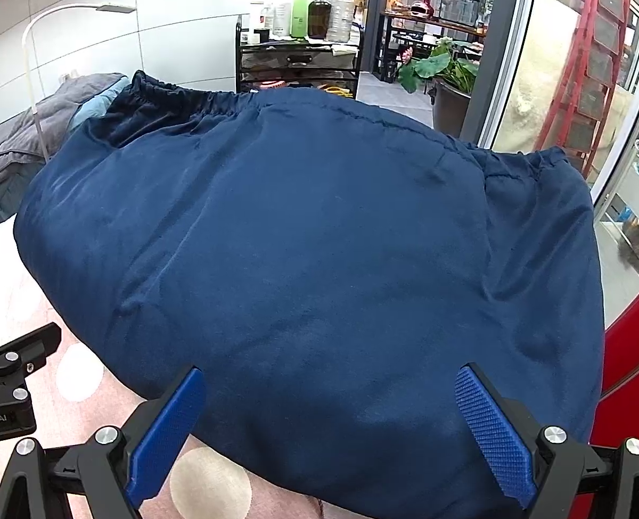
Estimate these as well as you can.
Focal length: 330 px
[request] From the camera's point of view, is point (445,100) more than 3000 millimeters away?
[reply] no
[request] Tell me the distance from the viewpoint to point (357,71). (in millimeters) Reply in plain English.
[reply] About 820 millimeters from the camera.
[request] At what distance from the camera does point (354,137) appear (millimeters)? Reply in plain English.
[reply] It's roughly 213 millimeters from the lens.
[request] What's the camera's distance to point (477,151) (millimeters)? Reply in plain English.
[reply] About 219 millimeters.
